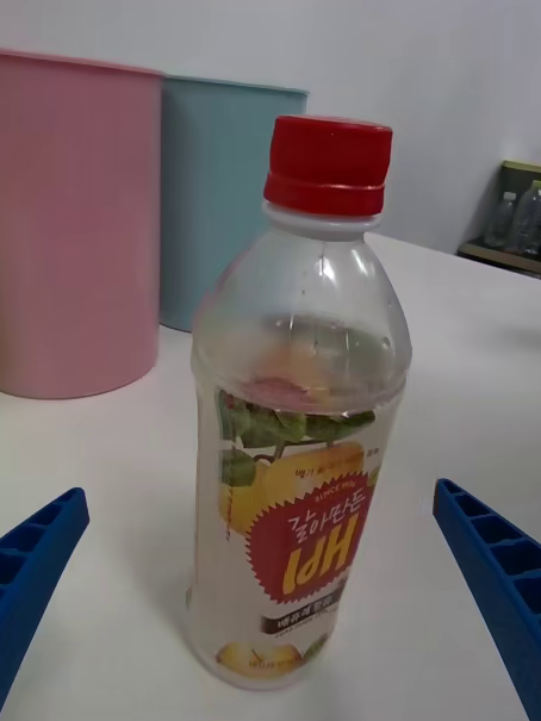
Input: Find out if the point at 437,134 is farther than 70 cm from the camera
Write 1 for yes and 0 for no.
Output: 1
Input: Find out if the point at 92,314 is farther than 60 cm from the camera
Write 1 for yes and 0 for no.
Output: 0
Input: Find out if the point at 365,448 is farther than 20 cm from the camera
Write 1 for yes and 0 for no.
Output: 0
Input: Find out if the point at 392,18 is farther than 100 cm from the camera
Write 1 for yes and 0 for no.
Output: 0
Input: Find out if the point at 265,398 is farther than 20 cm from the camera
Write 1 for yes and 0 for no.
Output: 0
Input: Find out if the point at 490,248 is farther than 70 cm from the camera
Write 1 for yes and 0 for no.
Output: 1
